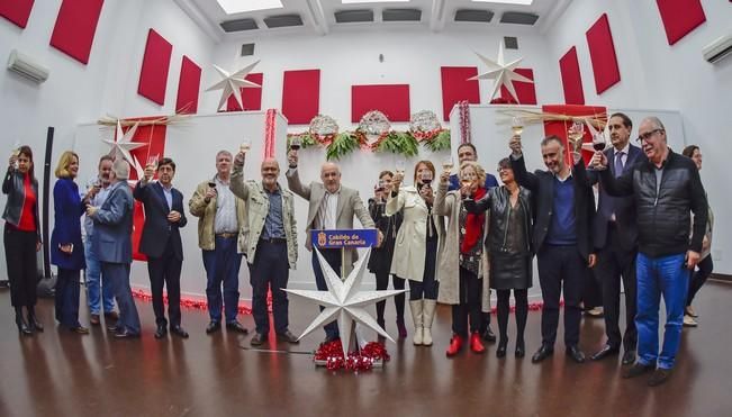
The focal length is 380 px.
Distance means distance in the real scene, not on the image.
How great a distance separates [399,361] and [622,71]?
6.68 meters

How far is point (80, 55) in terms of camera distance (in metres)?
5.90

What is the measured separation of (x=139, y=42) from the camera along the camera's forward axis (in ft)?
22.7

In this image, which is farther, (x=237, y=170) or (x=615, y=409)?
(x=237, y=170)

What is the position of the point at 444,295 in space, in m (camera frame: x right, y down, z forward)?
(0.58, 0.63, 2.80)

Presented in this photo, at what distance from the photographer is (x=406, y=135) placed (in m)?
6.20

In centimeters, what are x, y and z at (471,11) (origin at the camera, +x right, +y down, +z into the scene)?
(232, -433, 839)

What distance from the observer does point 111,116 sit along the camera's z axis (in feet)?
19.5

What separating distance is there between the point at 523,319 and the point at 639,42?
594cm

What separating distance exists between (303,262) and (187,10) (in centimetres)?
627

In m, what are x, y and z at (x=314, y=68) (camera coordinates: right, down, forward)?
(-1.18, -3.20, 8.68)

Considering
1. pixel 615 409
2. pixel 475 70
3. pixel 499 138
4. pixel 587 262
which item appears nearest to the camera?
pixel 615 409

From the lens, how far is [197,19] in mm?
8367

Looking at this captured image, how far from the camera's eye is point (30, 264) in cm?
318

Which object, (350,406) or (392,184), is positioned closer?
(350,406)

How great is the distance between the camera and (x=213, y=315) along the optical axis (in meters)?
3.51

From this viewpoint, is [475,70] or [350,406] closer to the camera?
[350,406]

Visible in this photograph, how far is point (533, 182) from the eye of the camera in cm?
267

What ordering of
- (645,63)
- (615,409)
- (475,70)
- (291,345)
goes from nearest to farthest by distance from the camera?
1. (615,409)
2. (291,345)
3. (645,63)
4. (475,70)

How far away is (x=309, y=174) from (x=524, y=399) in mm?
5081

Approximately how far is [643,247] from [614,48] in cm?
601

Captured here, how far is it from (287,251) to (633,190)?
2.46m

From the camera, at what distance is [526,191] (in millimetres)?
2703
